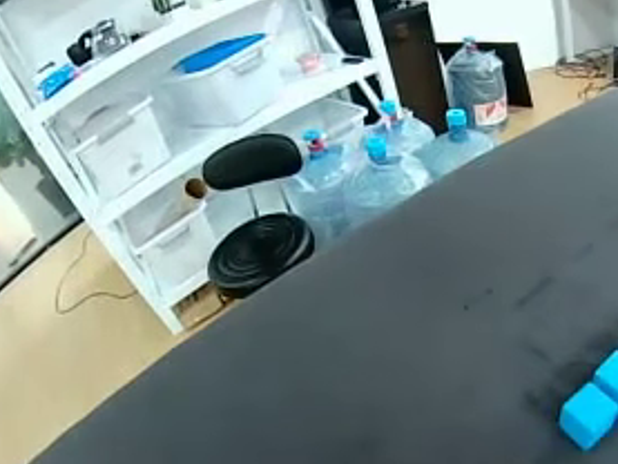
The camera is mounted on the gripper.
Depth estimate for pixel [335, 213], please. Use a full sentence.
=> In this image, the depth of pixel [335, 213] is roughly 147.3 cm.
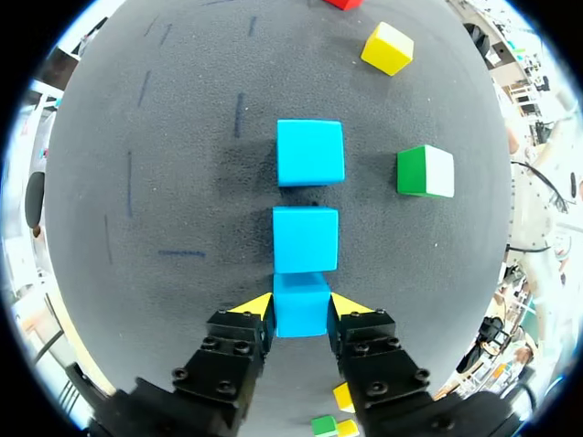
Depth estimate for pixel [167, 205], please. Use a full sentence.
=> In this image, the depth of pixel [167, 205] is roughly 10.6 cm.
